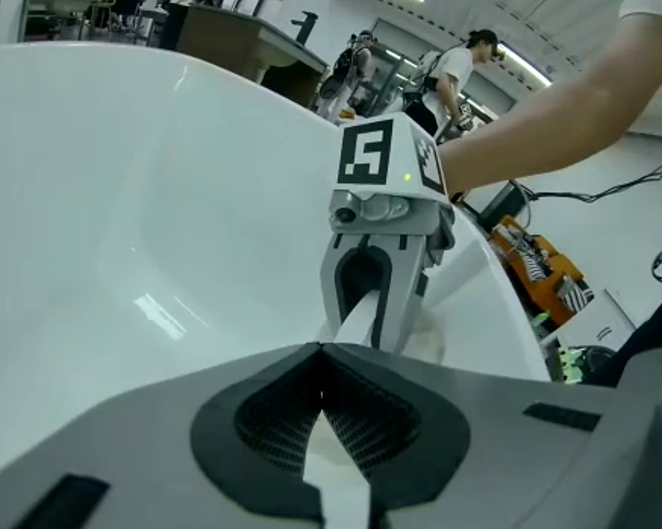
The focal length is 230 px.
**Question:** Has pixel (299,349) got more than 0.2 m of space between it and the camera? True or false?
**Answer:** false

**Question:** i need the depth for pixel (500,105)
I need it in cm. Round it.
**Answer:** 360 cm

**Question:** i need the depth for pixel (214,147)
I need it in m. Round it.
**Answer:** 0.36 m

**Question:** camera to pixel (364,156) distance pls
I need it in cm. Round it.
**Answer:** 17 cm

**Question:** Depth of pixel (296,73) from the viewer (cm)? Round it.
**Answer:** 115 cm

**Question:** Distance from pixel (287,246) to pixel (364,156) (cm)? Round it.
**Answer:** 25 cm

